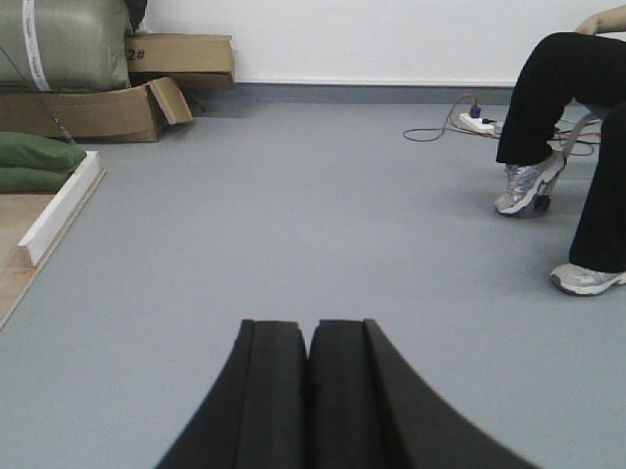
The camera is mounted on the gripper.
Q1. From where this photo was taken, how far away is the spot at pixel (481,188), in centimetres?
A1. 215.9 cm

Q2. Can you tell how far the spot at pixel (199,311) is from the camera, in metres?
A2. 1.490 m

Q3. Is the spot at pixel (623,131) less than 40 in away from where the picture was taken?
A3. Nope

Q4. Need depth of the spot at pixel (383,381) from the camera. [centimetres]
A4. 10.8 cm

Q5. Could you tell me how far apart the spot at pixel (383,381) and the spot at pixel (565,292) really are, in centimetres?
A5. 168.2 cm

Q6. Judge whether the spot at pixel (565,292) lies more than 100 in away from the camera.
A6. Nope

